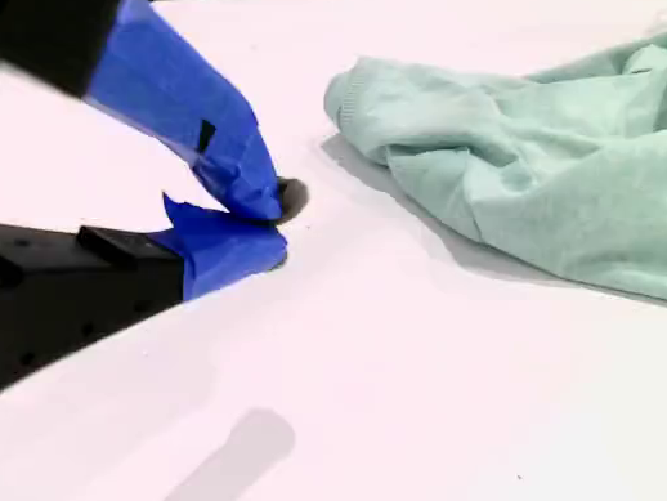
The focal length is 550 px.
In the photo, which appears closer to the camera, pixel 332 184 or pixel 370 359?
pixel 370 359

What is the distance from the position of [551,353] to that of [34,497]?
0.134 m

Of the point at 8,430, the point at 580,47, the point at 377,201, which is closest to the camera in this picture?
the point at 8,430

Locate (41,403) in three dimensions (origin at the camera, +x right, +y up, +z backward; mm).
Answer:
(-86, -50, -167)

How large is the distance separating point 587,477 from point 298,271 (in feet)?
0.385

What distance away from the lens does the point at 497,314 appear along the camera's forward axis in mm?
162

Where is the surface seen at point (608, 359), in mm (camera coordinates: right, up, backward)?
(68, -30, -140)

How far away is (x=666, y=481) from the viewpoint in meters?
0.111

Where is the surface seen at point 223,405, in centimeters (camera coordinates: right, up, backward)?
(-3.0, -4.6, -15.2)

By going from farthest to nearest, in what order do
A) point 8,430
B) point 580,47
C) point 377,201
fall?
point 580,47 > point 377,201 > point 8,430

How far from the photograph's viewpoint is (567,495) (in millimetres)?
113

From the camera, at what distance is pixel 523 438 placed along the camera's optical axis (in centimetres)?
12.5

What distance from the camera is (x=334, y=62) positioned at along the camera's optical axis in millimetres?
467

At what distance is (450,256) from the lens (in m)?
0.192

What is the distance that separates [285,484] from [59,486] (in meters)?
0.058

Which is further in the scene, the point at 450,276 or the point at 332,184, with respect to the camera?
the point at 332,184

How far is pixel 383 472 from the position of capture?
125 mm

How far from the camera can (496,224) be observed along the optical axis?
0.182 meters

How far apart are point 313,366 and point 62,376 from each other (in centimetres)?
8.2

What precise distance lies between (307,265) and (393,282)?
3.6cm

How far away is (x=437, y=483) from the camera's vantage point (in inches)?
4.72

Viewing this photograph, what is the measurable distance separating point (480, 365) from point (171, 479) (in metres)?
0.083

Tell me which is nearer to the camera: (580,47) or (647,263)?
(647,263)
